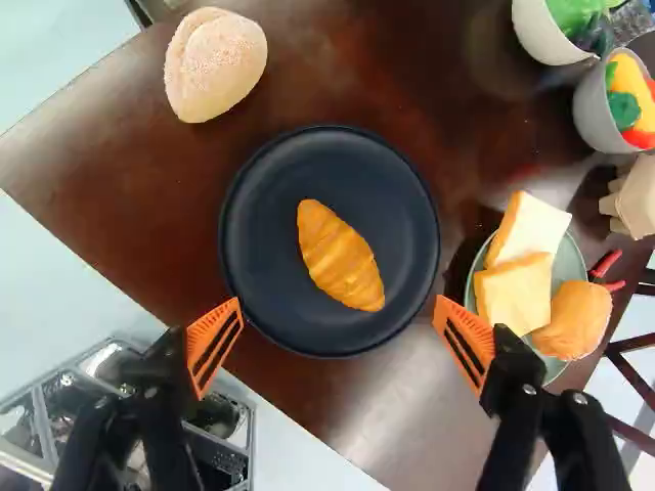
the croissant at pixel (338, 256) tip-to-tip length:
5 inches
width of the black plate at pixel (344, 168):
10 inches
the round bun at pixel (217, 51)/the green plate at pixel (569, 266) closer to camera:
The round bun
